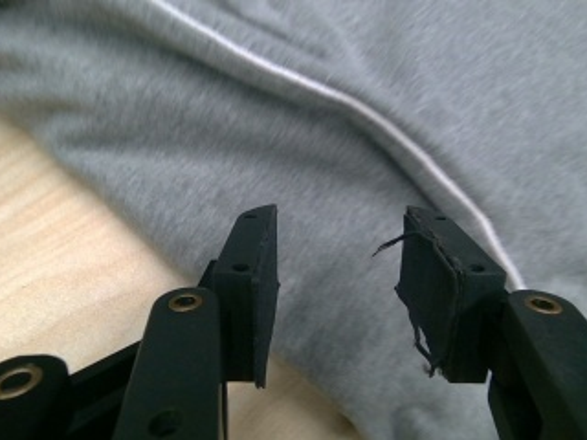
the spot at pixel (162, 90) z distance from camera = 12.7 cm.
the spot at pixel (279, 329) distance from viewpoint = 11.8 cm.
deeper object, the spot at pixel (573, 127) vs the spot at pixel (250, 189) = The spot at pixel (573, 127).
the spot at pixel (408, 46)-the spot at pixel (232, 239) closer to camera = The spot at pixel (232, 239).
